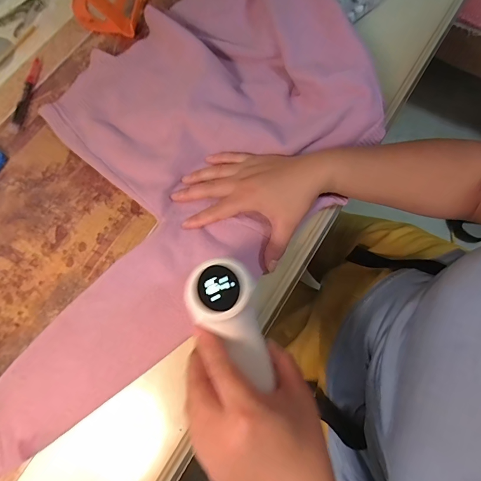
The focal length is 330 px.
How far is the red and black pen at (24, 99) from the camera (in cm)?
42.4
